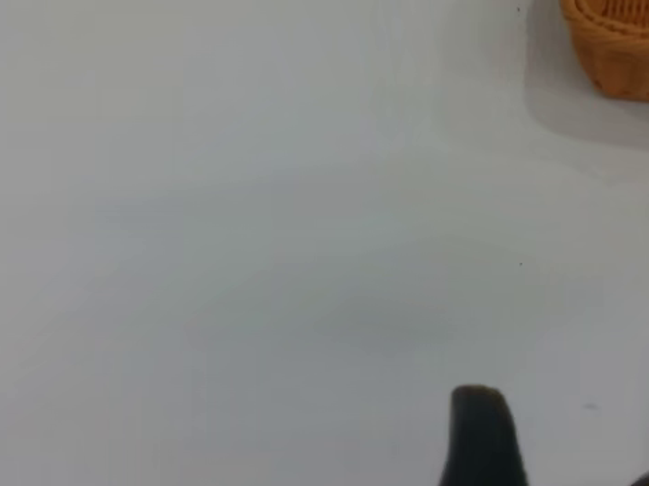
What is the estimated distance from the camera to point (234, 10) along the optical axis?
0.631m

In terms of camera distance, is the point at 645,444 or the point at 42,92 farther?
the point at 42,92

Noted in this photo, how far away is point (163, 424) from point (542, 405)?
0.217 metres

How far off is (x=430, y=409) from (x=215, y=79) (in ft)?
0.921

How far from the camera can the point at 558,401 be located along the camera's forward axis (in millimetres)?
475

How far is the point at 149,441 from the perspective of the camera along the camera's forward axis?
0.489m

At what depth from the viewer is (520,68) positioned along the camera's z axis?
58.4cm

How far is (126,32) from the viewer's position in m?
0.630

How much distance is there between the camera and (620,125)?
21.84 inches

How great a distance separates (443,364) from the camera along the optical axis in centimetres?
49.2

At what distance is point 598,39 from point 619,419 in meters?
0.216

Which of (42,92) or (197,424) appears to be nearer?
(197,424)

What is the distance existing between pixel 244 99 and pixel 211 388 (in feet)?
0.684

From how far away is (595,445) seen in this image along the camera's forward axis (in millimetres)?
462

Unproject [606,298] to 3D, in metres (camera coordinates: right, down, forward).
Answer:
(0.170, 0.033, 0.501)

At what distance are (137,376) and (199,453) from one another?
62mm

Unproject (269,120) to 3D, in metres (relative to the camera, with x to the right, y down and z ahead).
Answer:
(-0.038, -0.084, 0.583)

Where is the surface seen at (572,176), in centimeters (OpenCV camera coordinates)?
(16.1, -4.3, 54.1)

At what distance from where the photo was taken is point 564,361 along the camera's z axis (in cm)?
48.5
